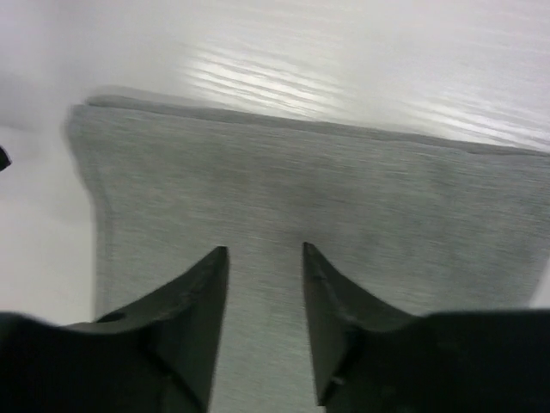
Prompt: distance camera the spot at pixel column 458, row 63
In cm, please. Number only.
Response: 14.9

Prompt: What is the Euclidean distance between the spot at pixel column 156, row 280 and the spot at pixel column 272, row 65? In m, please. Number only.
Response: 0.150

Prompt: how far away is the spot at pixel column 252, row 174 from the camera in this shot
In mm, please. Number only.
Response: 186

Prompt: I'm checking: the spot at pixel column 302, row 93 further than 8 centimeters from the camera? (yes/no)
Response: Yes

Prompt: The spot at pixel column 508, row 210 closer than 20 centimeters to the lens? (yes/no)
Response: Yes

